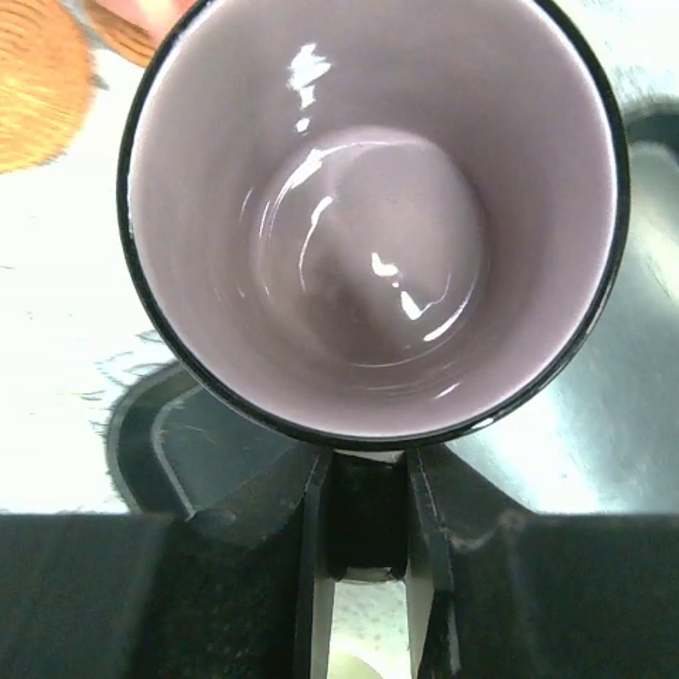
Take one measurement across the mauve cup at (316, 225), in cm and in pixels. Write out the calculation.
Physical span: about 8.8 cm
Opposite edges: (120, 225), (627, 225)
Apparent span = 627 - 120 = 507 px
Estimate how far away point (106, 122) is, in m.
0.28
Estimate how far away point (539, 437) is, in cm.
28.4
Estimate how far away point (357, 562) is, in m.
0.12
